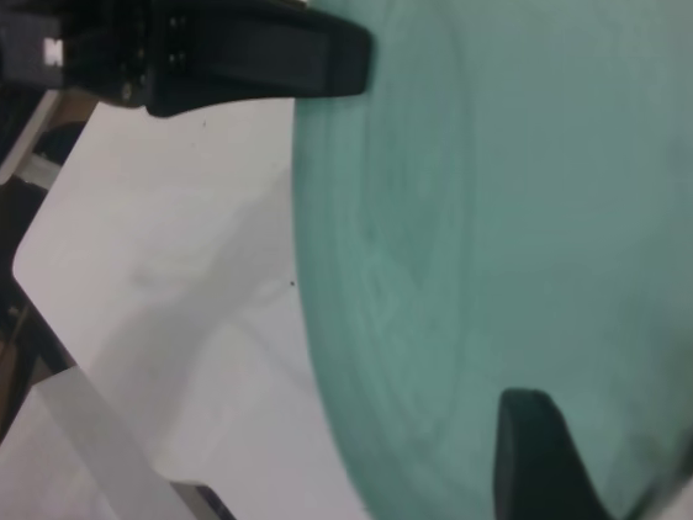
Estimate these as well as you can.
Q: Depth estimate for the point at [172, 446], please.
(A) 4.616 m
(B) 2.241 m
(C) 0.528 m
(D) 1.088 m
A: (C) 0.528 m
Q: Depth of the point at [190, 452] from the viewer?
(A) 0.226 m
(B) 0.150 m
(C) 0.340 m
(D) 0.513 m
A: (D) 0.513 m
Q: Can you estimate how far the point at [190, 452] is from the point at [154, 106]?
(A) 0.642 m
(B) 0.075 m
(C) 0.154 m
(D) 0.314 m
A: (D) 0.314 m
Q: How far back from the lens is the point at [263, 404]?
(A) 0.214 m
(B) 0.725 m
(C) 0.321 m
(D) 0.483 m
A: (D) 0.483 m
Q: How far back from the point at [279, 424] is the point at [155, 436] along the optical axis?
(A) 0.037 m
(B) 0.018 m
(C) 0.079 m
(D) 0.008 m
A: (C) 0.079 m
Q: Estimate how far from the lens the point at [126, 54] is.
(A) 0.119 m
(B) 0.253 m
(C) 0.535 m
(D) 0.056 m
A: (B) 0.253 m
Q: distance the point at [172, 446] and the point at [155, 436]
(A) 0.023 m
(B) 0.035 m
A: (A) 0.023 m
Q: How much distance lies between the point at [263, 404] and the point at [279, 424], point to point?
(A) 0.022 m
(B) 0.011 m
(C) 0.005 m
A: (A) 0.022 m
